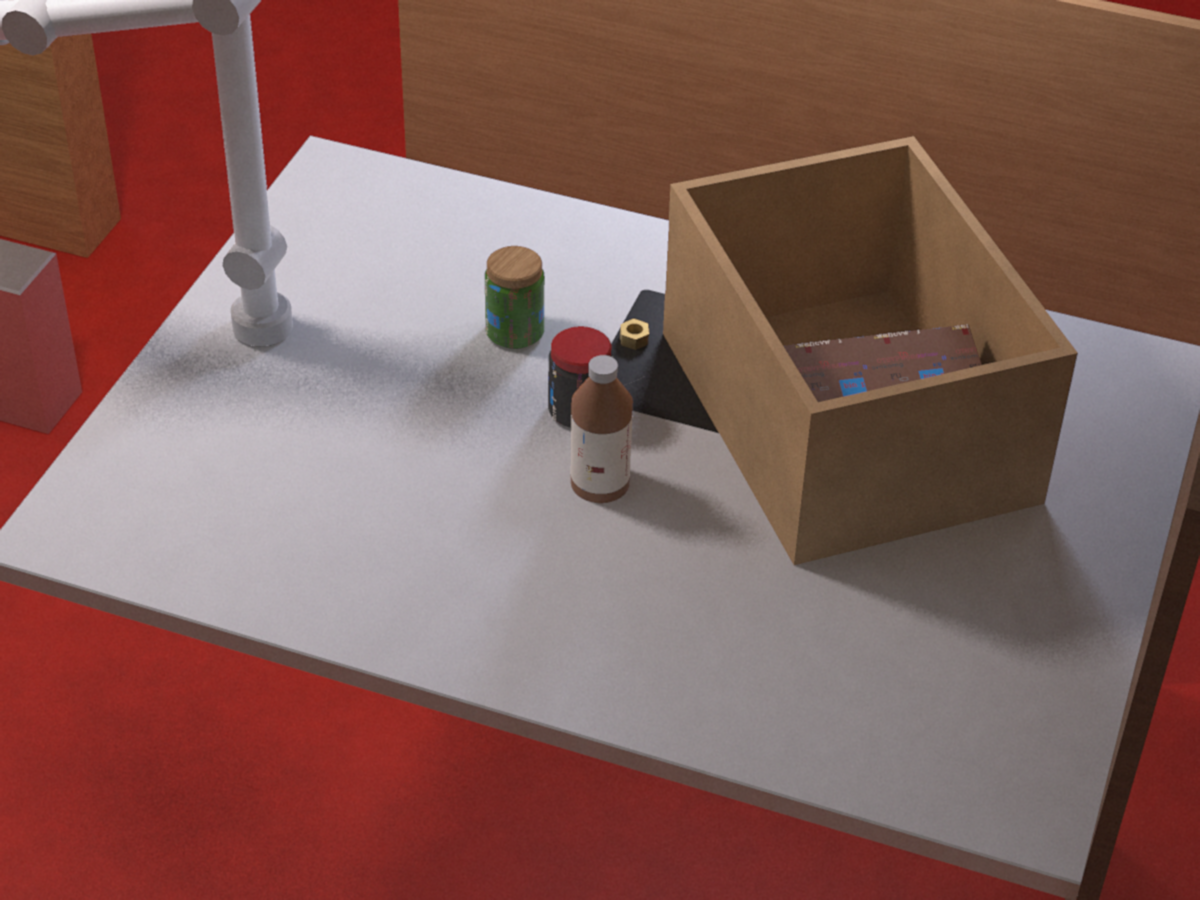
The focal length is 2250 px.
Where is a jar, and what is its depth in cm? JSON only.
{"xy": [514, 297], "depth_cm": 258.6}
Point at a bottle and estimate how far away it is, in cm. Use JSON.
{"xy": [601, 434], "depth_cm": 239.2}
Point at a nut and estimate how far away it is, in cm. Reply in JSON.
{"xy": [634, 329], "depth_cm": 266.5}
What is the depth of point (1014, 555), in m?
2.418
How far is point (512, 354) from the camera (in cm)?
264.1
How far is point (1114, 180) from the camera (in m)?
2.940
